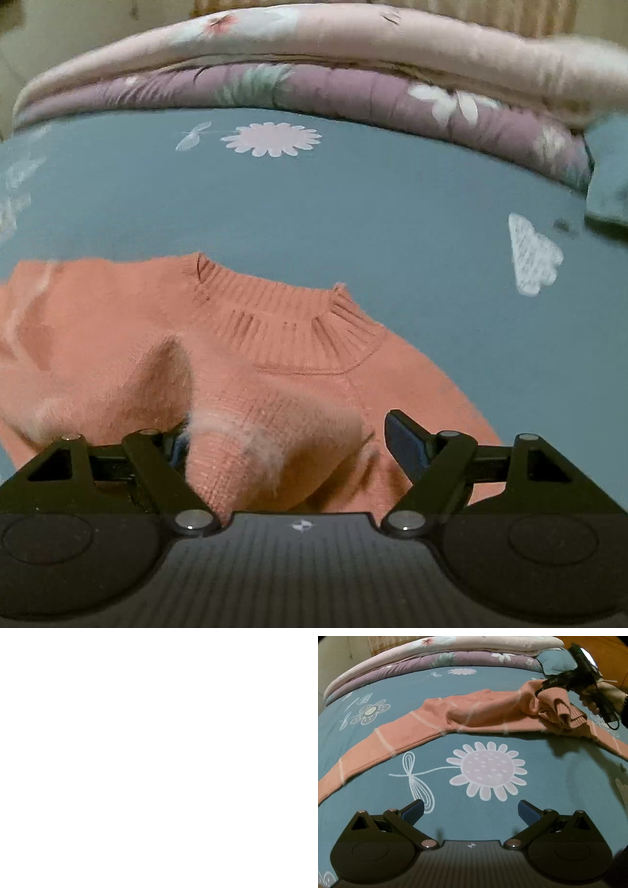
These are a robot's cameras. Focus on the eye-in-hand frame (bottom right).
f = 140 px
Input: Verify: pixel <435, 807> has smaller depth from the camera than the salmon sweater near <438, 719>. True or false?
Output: True.
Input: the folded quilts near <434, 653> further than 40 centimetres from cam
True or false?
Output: True.
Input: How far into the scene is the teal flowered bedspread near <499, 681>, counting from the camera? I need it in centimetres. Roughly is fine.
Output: Roughly 54 centimetres.
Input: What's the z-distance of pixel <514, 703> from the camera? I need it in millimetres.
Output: Roughly 293 millimetres.
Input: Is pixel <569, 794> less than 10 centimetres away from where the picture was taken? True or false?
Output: False.
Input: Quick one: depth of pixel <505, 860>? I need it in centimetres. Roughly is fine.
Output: Roughly 5 centimetres.
